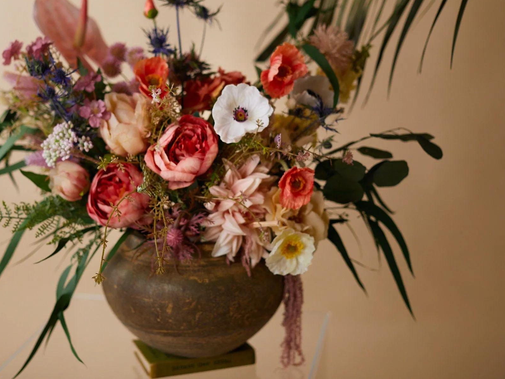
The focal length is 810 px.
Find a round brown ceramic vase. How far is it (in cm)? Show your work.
Location: (189, 300)
Opposite edges: (102, 289), (275, 311)
Size in the image = √((275 - 102)² + (311 - 289)²) = 174 px
True size ≈ 22.8 cm
Depth = focal length · true size / size in the image = 810 · 22.8 / 174 = 106.1 cm
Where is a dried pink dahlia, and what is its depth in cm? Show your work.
Location: (239, 212)
Opposite edges: (232, 260), (251, 156)
Size in the image = √((251 - 232)² + (260 - 156)²) = 106 px
True size ≈ 13.3 cm
Depth = focal length · true size / size in the image = 810 · 13.3 / 106 = 101.6 cm
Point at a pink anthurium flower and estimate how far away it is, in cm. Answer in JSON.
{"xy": [70, 29], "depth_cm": 115.6}
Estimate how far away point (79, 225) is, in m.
1.115
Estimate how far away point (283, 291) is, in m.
1.128
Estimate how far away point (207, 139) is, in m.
0.987
